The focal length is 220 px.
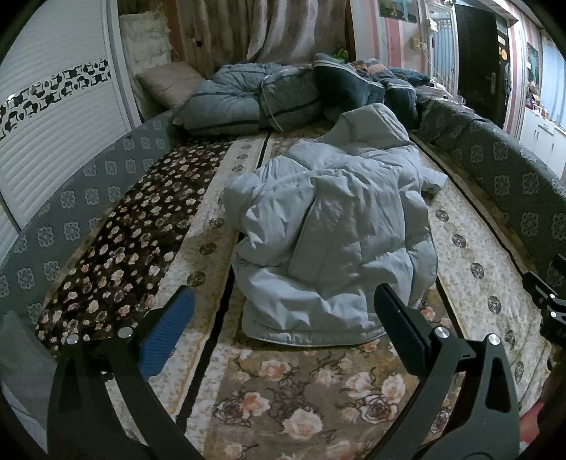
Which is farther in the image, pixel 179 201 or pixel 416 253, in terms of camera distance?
pixel 179 201

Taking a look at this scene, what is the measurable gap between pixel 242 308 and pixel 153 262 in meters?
0.31

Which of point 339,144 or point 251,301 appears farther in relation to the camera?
point 339,144

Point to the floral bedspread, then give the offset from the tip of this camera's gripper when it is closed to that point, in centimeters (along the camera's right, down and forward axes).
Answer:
(283, 396), offset (0.1, 17.7, 8.3)

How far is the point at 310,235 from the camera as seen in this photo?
29.7cm

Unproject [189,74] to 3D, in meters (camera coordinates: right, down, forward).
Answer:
(-0.827, -1.368, 1.450)

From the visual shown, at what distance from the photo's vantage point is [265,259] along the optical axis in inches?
11.82

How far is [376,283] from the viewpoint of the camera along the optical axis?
28.3 cm

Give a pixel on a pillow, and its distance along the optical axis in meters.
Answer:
(170, 83), 1.276 meters

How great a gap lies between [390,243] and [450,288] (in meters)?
0.21

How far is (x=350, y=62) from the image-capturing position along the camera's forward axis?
151.4 centimetres

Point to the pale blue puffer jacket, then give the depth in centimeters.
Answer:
[333,226], 28.8 centimeters

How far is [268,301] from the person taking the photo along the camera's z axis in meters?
0.28

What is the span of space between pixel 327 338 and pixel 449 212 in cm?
51.8

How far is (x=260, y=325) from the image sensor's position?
0.943 ft

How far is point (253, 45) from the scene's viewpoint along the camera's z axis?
1342 millimetres

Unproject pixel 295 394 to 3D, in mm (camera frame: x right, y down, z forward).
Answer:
(16, 211, 217)

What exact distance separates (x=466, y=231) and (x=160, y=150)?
1.42 meters

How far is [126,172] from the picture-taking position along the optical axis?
2.727ft

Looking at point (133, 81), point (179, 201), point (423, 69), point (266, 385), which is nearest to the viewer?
point (266, 385)
